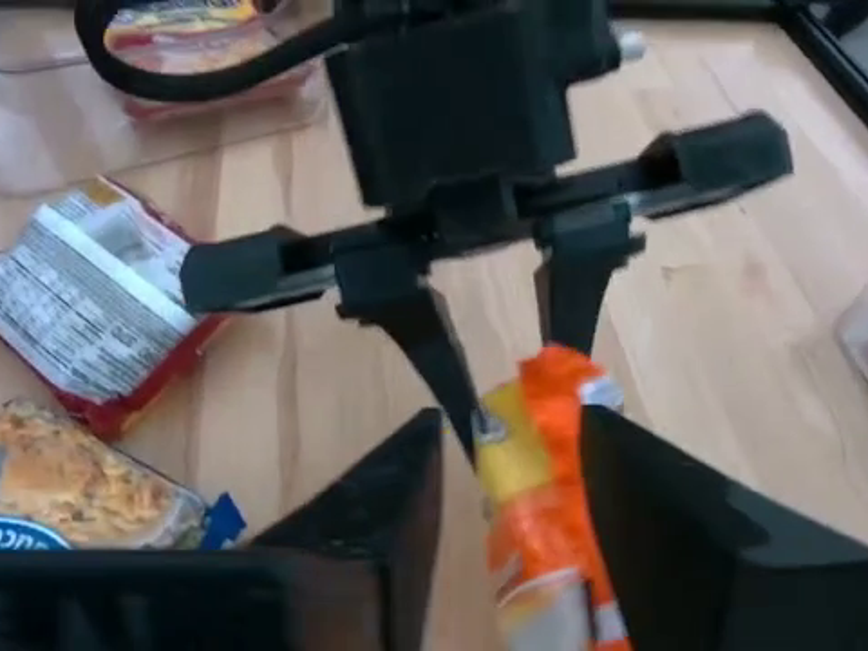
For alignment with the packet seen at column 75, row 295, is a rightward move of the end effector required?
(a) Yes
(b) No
b

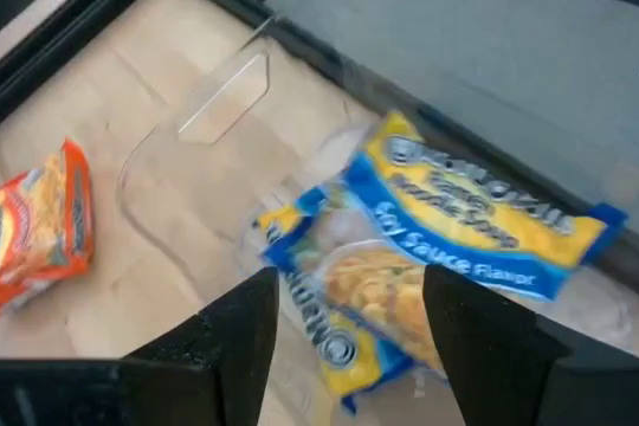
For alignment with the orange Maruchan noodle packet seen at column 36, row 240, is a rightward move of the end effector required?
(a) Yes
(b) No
b

